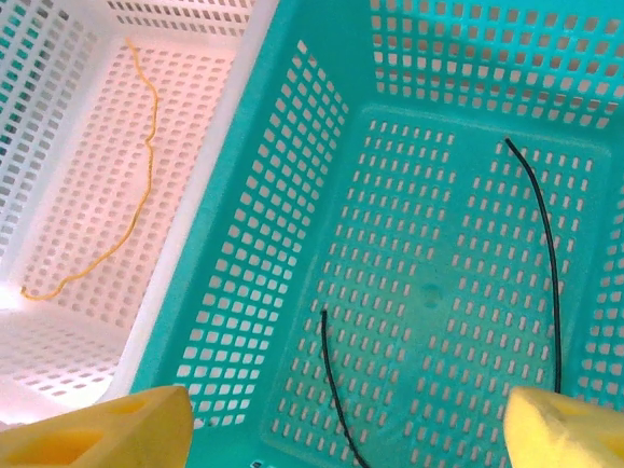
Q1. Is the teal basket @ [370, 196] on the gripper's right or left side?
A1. right

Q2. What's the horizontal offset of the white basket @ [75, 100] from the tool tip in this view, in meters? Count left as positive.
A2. 0.258

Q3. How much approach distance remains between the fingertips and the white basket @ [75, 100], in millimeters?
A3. 351

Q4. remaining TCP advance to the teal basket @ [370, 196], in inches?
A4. 9.6

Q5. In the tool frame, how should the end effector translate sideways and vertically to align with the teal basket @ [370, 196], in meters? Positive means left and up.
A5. -0.017, -0.034

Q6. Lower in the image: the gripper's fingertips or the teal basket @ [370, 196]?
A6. the gripper's fingertips

